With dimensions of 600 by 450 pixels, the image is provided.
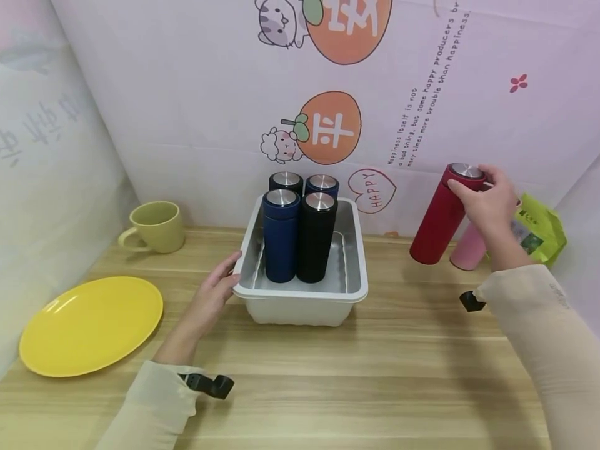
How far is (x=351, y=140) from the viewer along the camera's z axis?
0.585 metres

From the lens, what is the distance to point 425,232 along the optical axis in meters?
0.550

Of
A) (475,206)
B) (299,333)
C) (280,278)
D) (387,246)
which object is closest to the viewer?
(475,206)

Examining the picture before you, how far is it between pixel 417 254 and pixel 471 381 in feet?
0.833

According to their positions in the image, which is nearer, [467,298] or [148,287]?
[467,298]

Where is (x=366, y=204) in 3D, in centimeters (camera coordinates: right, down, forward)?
(16.1, -5.4, 70.1)

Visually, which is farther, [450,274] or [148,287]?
[450,274]

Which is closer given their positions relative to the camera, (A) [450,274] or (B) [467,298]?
(B) [467,298]

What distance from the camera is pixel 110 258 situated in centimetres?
67.9

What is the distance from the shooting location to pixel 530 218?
1.989ft

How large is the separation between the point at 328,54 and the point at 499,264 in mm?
438

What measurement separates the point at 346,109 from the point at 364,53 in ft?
0.345

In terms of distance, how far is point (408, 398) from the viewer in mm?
456

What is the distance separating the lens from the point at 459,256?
0.684 metres

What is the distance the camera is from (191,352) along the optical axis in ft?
1.387

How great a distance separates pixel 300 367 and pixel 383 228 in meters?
0.440

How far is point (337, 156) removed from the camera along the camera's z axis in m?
0.614

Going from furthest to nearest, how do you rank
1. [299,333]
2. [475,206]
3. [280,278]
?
[280,278]
[299,333]
[475,206]

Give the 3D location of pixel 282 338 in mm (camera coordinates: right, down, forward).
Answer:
(-30, 223, 534)

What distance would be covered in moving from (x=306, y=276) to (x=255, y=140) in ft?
1.067

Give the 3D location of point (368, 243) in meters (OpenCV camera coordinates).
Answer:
(0.168, 0.052, 0.720)

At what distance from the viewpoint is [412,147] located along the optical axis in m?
0.583

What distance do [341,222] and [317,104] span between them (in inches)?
12.08
